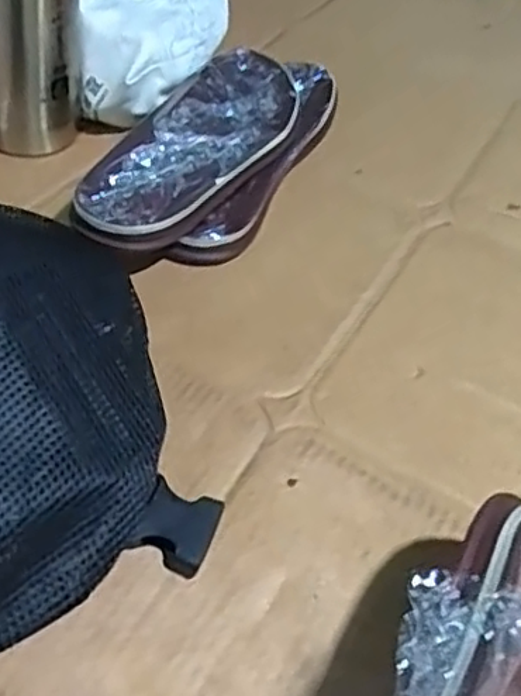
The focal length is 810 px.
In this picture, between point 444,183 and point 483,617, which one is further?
point 444,183

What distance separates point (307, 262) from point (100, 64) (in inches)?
8.78

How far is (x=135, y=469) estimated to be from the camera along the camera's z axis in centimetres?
38.1

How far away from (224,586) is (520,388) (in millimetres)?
228

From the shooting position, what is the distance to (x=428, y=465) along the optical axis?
17.87 inches

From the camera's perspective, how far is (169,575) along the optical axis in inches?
15.25

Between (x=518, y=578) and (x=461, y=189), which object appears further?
(x=461, y=189)

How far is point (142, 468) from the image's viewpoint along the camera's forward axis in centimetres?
38.5

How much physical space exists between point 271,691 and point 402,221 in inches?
14.11

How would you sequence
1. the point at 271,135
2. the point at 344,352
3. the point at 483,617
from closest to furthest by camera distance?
the point at 483,617
the point at 344,352
the point at 271,135

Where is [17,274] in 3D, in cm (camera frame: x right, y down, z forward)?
(-12.0, -3.7, 38.6)

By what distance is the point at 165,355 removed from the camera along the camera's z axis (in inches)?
18.84

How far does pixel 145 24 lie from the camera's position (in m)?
0.607

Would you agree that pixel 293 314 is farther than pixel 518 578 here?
Yes

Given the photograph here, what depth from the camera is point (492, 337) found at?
53.4 centimetres

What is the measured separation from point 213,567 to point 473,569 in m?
0.122

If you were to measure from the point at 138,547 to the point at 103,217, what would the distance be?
20.9 centimetres

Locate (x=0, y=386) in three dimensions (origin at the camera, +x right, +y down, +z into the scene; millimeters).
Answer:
(-116, 17, 351)

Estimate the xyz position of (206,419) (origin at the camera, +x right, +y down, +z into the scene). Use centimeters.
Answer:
(-3.1, 3.8, 45.0)

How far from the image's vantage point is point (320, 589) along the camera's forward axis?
1.299ft

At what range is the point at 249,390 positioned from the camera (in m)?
0.473

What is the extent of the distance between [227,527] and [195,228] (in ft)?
0.696

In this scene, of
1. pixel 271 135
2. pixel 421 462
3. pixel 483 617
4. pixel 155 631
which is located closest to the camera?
pixel 483 617
